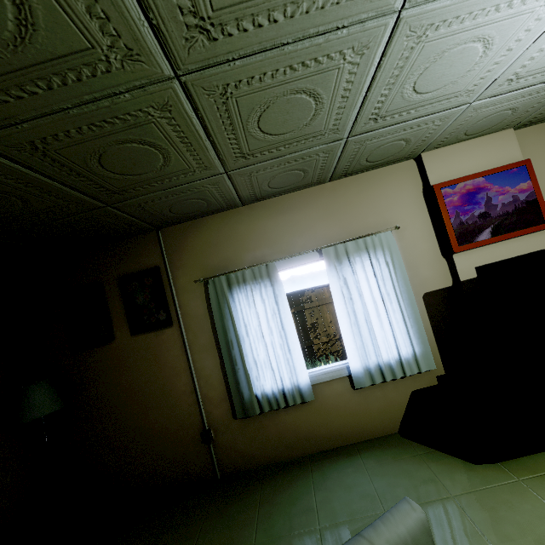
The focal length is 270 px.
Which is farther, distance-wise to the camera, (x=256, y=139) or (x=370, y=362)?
(x=370, y=362)

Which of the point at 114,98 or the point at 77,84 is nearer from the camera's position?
the point at 77,84

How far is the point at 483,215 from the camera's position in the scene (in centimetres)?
281

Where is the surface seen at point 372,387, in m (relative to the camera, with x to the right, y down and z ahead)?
(1.08, 1.23, 2.93)

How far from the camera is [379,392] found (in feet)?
9.59

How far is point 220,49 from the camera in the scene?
1121 mm

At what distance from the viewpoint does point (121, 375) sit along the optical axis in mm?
3059

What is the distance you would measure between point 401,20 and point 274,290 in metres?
2.27

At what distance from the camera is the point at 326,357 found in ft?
25.2

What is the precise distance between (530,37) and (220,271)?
288 cm

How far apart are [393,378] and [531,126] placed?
3153 mm

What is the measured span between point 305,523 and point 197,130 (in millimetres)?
2888

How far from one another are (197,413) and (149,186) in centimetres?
239

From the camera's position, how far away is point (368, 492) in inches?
87.7

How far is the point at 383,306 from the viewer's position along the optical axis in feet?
9.61

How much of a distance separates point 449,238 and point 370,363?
60.1 inches

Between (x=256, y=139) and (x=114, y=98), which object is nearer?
(x=114, y=98)

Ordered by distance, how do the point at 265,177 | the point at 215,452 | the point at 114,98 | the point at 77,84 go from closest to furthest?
1. the point at 77,84
2. the point at 114,98
3. the point at 265,177
4. the point at 215,452

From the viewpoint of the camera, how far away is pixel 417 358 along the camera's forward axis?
113 inches

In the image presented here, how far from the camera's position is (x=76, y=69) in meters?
1.04

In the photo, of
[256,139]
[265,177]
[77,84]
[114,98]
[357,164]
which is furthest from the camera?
[357,164]

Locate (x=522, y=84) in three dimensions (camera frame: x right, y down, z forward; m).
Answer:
(1.88, -1.42, 2.05)

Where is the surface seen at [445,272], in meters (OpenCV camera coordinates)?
(1.88, 0.00, 2.96)
